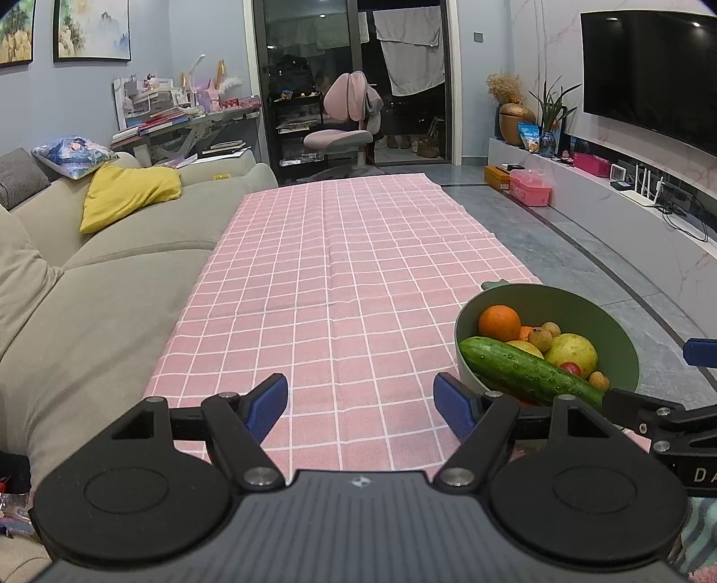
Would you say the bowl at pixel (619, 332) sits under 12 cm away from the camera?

no

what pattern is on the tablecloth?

It has a grid of white lines on a pink background.

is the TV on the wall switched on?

No, its screen is dark.

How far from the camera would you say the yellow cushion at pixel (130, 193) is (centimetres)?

100.9 cm

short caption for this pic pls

Living room with a bowl of produce on a table

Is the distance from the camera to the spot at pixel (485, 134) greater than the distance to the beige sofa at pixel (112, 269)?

yes

